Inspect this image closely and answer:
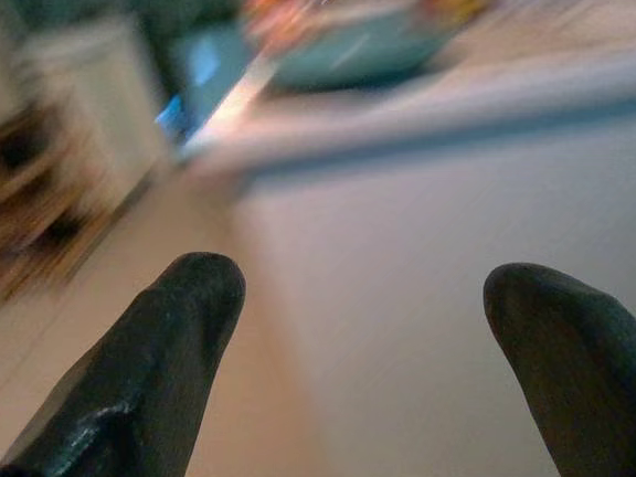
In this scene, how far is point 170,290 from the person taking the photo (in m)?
0.079

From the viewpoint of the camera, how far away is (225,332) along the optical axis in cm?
9.4

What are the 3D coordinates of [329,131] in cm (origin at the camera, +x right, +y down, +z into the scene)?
(1.1, -10.3, 43.4)

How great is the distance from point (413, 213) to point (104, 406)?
0.458 m

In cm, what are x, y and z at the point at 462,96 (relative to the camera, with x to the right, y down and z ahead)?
(13.4, -13.2, 41.4)

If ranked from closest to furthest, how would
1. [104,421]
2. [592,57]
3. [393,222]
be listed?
[104,421]
[592,57]
[393,222]

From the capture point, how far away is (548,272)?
88mm

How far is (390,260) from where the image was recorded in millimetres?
530

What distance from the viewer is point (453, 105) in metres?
0.419

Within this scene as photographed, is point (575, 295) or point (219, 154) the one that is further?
point (219, 154)

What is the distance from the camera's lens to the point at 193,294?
3.14 inches

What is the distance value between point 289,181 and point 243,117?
0.260 ft

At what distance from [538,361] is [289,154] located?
38.9 cm

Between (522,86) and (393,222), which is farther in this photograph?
(393,222)

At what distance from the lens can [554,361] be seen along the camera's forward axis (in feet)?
0.253

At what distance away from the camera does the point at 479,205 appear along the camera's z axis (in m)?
0.487

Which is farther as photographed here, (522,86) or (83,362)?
(522,86)

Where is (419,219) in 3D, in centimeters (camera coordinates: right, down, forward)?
(11.2, -2.1, 49.9)

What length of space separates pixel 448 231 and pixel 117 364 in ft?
1.569

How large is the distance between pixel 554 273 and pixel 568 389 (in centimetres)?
2.3

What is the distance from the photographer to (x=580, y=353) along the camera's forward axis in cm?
6.9

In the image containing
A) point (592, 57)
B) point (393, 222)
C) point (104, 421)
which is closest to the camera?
point (104, 421)
